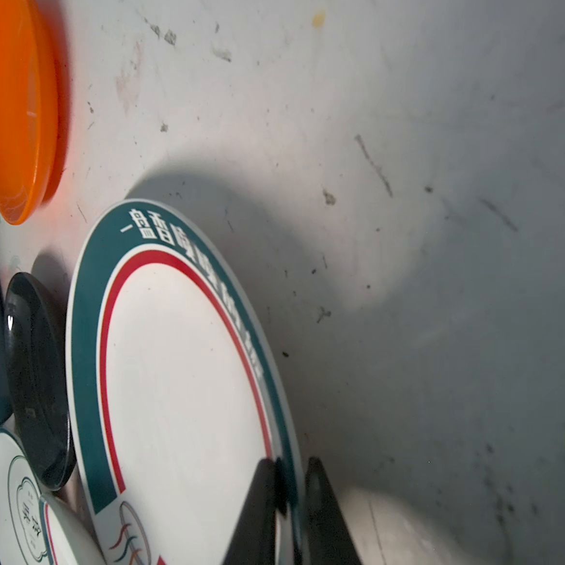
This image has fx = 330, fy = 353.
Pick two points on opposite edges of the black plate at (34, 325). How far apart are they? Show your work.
Real size ≈ 15.0 cm
Edge pixels: (29, 274), (47, 488)
Size in pixels = √((47 - 29)² + (488 - 274)²) = 215 px
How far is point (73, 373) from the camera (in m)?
0.186
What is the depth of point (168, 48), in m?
0.138
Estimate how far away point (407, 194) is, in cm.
8.2
